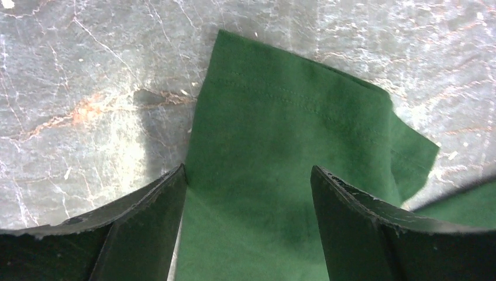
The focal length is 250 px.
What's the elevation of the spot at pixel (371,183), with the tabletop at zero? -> 0.019 metres
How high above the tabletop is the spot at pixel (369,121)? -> 0.016 metres
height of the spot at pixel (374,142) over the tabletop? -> 0.017 metres
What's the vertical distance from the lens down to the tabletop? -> 0.147 metres
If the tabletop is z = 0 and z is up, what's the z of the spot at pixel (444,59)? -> 0.000 metres
